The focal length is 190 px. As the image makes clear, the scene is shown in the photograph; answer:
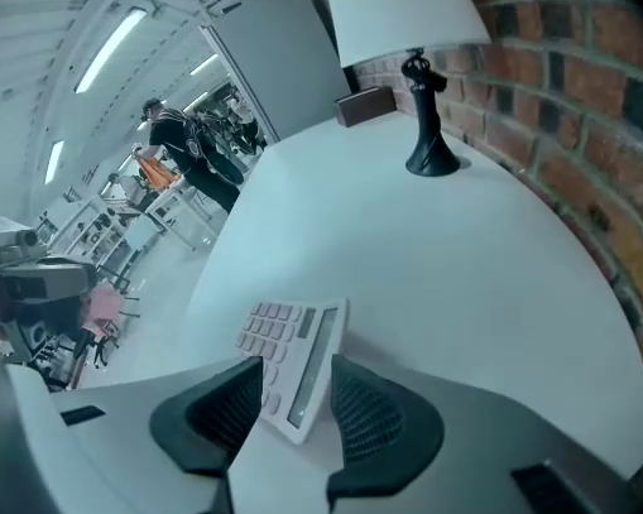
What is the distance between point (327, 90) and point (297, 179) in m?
0.80

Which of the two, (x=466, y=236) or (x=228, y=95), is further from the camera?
(x=228, y=95)

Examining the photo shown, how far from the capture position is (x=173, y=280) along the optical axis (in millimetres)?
2004

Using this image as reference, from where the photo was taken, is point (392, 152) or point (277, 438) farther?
point (392, 152)

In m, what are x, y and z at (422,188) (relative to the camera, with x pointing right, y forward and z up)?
(0.165, 0.288, 0.110)

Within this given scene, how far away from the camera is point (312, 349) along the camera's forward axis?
15.3cm

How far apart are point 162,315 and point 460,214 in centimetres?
253.2

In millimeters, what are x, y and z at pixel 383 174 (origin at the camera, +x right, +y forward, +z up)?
(121, 350, 157)

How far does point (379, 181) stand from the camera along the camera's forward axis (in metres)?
0.34

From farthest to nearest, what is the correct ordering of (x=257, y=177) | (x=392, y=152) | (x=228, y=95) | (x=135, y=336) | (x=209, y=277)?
1. (x=228, y=95)
2. (x=135, y=336)
3. (x=257, y=177)
4. (x=392, y=152)
5. (x=209, y=277)

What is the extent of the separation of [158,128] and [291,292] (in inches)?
79.29

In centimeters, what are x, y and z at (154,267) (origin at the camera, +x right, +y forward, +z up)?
(-282.0, 255.6, -15.4)

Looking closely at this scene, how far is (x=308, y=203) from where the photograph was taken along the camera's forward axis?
0.38 meters

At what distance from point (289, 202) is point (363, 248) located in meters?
0.23

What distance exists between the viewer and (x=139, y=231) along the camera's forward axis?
2800 mm

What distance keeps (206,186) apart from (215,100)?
140.91 inches

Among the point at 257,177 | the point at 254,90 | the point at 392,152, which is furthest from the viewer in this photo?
the point at 254,90

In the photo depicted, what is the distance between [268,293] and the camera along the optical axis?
262mm

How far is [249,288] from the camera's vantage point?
281mm

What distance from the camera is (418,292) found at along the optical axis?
0.19 metres

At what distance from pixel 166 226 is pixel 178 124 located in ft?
4.08

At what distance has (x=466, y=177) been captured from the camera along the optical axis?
26.8cm

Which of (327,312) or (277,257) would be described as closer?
(327,312)
